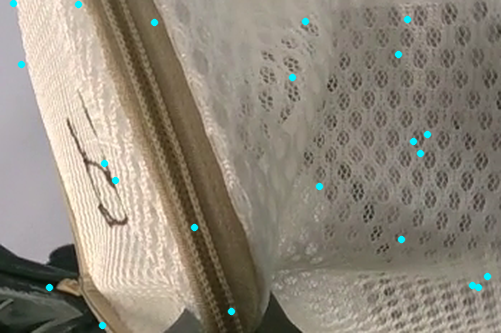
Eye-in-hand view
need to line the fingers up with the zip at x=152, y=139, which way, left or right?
Left.

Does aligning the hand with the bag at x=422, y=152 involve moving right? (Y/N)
Y.

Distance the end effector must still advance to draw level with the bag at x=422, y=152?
0.6 inches.

